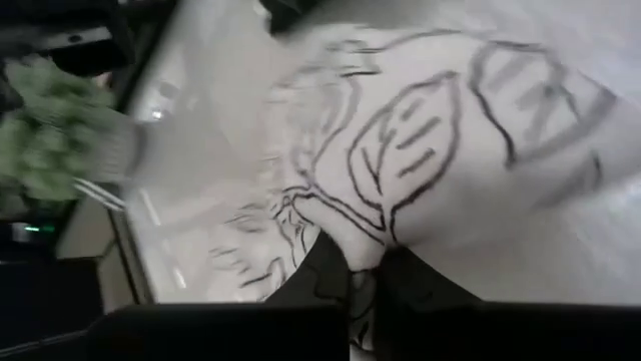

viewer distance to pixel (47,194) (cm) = 36
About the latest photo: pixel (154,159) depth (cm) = 39
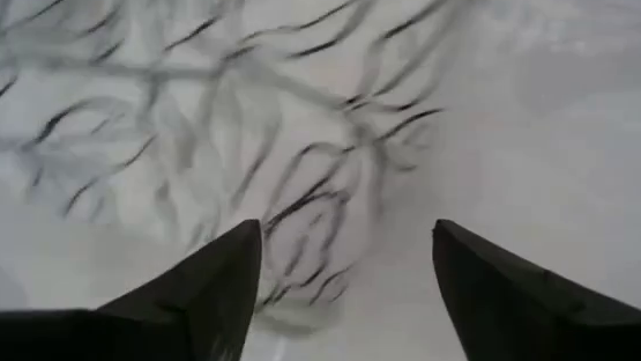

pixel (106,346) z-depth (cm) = 4
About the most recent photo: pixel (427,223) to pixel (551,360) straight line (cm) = 10
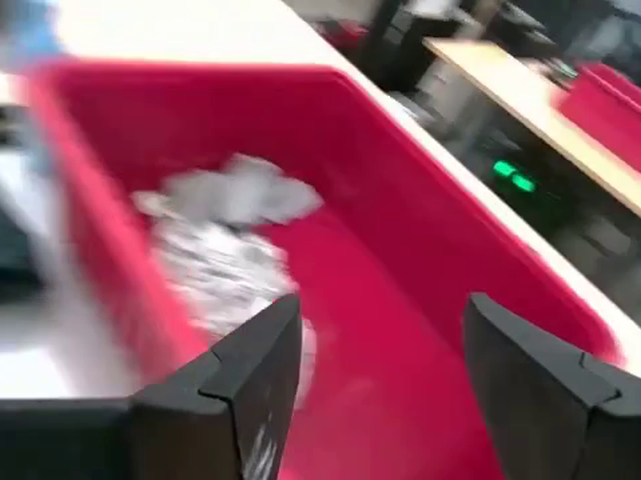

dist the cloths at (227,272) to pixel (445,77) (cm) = 322
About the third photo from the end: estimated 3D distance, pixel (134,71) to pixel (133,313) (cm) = 49
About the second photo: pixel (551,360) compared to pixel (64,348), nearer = pixel (64,348)
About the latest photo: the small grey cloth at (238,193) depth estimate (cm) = 62
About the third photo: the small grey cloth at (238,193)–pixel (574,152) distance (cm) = 170
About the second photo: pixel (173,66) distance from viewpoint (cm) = 14
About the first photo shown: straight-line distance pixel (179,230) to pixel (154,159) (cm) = 11
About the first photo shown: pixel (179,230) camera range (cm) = 35
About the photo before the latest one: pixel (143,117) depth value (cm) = 14
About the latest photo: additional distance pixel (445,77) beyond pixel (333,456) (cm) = 281
